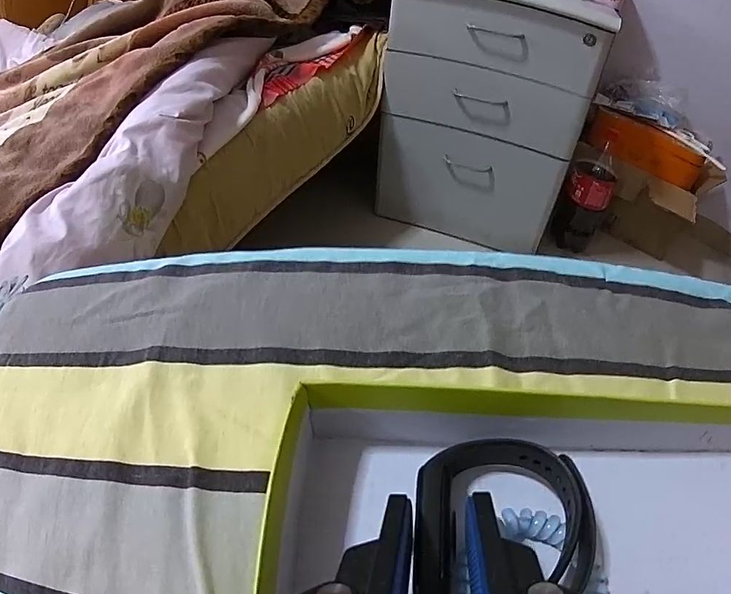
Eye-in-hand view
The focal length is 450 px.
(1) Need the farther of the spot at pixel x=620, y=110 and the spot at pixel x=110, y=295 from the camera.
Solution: the spot at pixel x=620, y=110
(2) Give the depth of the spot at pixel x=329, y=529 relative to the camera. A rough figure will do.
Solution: 127 millimetres
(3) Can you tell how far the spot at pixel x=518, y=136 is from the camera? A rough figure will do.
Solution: 790 millimetres
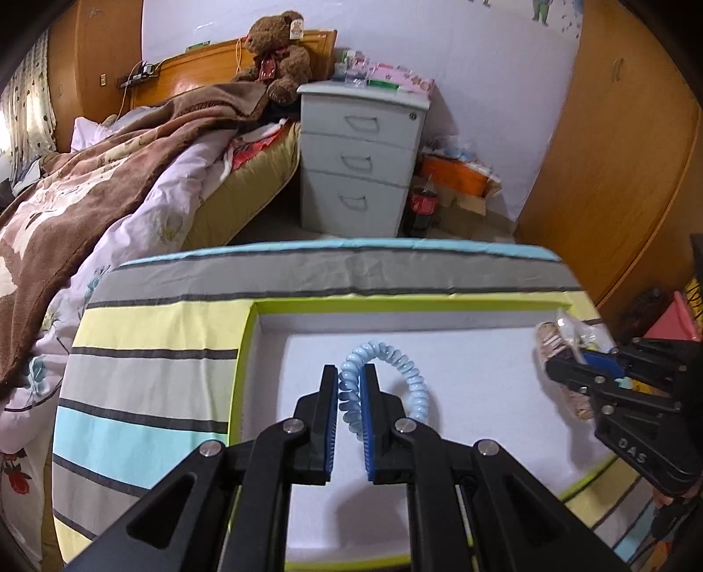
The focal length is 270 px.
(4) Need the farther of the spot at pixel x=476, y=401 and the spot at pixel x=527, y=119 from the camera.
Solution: the spot at pixel x=527, y=119
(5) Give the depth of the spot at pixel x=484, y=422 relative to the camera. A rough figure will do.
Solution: 155 millimetres
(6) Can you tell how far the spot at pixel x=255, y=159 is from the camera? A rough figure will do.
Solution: 667 millimetres
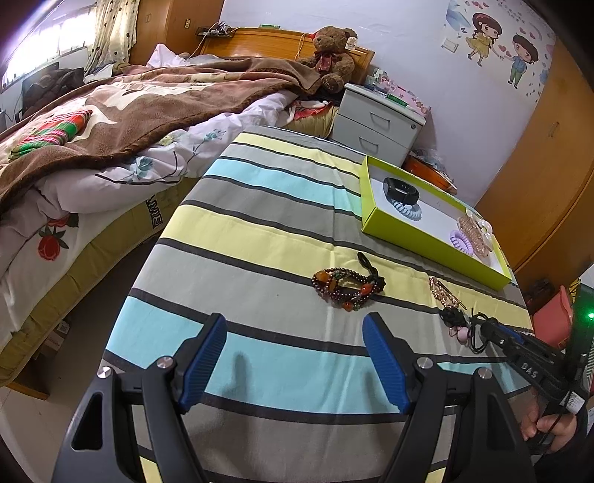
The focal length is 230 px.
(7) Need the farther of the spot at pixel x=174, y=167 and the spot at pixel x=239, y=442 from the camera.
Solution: the spot at pixel x=174, y=167
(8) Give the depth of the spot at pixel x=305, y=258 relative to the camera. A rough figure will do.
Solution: 197 millimetres
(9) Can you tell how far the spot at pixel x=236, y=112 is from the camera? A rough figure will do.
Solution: 551 millimetres
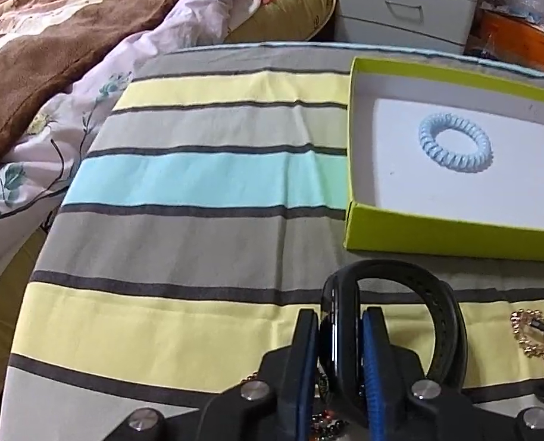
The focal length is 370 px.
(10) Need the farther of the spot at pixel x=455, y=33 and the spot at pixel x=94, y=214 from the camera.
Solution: the spot at pixel x=455, y=33
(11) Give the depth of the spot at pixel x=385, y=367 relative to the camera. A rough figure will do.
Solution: 84 millimetres
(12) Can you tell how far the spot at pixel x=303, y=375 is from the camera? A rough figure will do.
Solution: 86 millimetres
